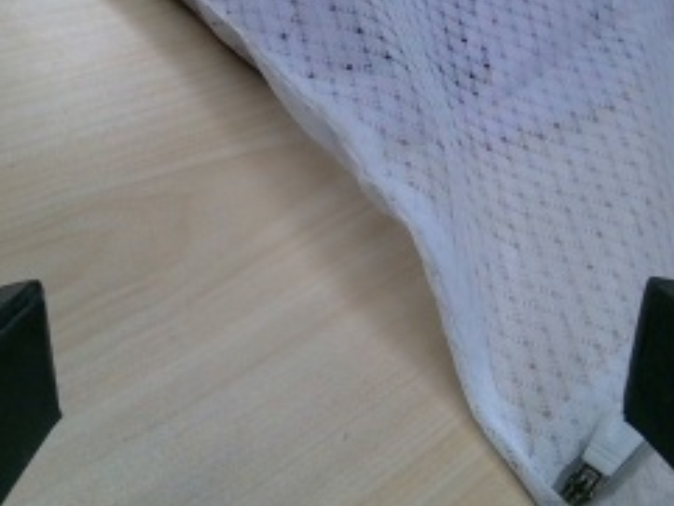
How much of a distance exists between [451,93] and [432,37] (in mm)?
24

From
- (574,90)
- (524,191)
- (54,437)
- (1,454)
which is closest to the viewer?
(1,454)

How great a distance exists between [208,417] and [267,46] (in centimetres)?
12.9

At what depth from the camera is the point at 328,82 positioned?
20.4 centimetres

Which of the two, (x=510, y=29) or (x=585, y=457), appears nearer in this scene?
(x=585, y=457)

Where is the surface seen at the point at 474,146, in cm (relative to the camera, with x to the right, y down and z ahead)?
(5.1, -4.0, 23.7)

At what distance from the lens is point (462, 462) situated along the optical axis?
0.171 m

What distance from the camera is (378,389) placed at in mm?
177

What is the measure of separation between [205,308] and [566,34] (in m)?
0.193

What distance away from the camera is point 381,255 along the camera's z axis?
206 millimetres

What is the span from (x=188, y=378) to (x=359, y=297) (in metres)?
0.060

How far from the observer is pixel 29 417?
0.081 m

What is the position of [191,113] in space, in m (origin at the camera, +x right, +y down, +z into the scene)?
(-0.054, -0.052, 0.222)

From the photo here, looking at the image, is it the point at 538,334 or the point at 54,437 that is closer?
the point at 54,437

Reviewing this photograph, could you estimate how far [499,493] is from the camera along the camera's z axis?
0.556 ft

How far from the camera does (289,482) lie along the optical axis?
155 millimetres

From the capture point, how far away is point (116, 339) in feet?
0.540

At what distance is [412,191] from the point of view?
0.185m

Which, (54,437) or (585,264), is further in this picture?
(585,264)

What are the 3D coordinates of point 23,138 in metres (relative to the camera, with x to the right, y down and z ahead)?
(-0.105, -0.039, 0.195)

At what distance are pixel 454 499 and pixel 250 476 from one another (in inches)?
2.18

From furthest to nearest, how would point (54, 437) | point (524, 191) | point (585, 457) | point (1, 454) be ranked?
point (524, 191) > point (585, 457) > point (54, 437) > point (1, 454)

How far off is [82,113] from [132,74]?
2.9 centimetres
